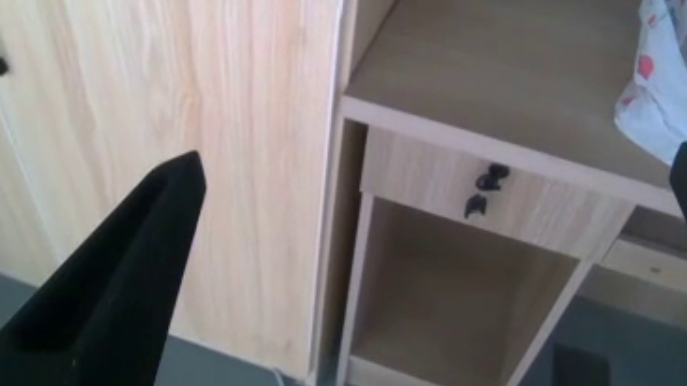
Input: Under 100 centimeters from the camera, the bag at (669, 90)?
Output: Yes
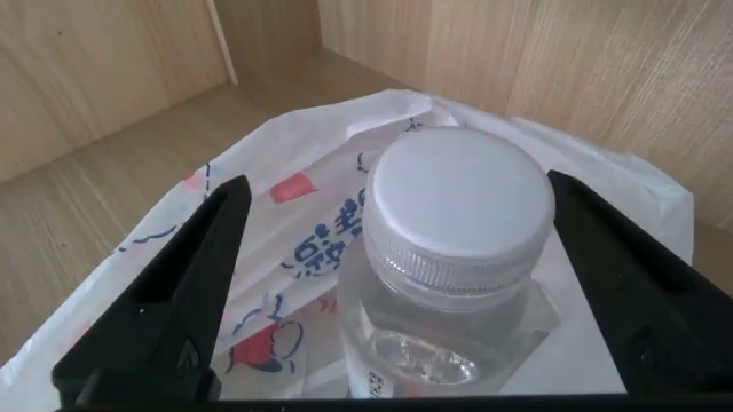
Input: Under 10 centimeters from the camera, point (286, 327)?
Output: No
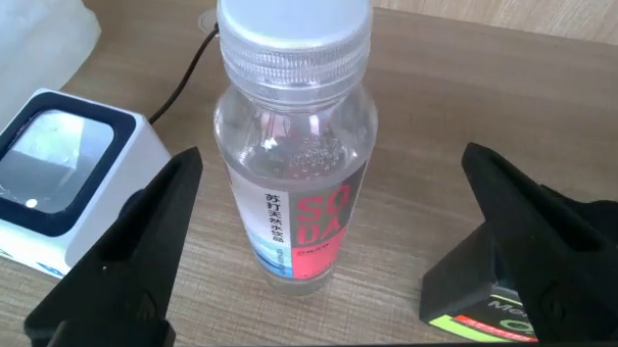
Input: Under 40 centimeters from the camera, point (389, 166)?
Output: Yes
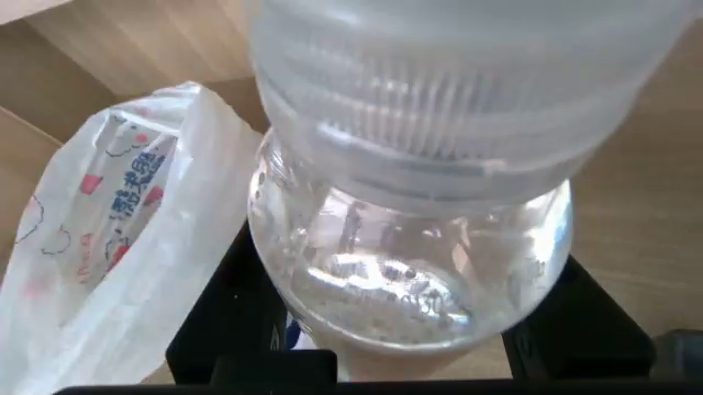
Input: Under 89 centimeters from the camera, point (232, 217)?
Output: Yes
